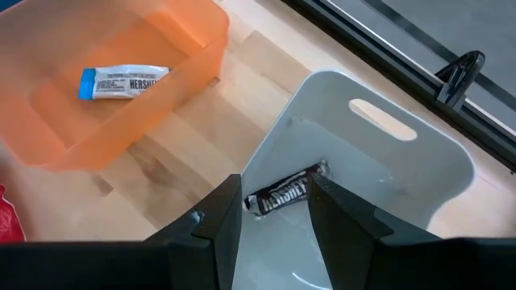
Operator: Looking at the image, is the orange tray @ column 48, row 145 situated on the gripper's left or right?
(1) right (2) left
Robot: (2) left
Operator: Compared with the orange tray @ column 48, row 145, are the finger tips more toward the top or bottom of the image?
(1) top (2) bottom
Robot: (2) bottom
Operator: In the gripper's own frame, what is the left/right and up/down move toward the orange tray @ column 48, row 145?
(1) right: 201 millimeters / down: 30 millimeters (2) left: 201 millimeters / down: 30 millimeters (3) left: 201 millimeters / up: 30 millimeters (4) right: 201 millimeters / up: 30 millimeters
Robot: (2) left: 201 millimeters / down: 30 millimeters
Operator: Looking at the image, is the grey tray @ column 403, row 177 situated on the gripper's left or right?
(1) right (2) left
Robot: (1) right
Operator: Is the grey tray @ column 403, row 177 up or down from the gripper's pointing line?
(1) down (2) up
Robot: (1) down
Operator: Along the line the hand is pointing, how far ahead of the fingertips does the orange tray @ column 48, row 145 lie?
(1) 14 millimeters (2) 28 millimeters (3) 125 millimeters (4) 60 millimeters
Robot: (3) 125 millimeters
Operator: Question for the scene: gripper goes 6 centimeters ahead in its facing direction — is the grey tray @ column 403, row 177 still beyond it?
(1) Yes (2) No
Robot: (1) Yes
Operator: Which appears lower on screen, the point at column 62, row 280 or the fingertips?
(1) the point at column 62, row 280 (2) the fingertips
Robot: (1) the point at column 62, row 280
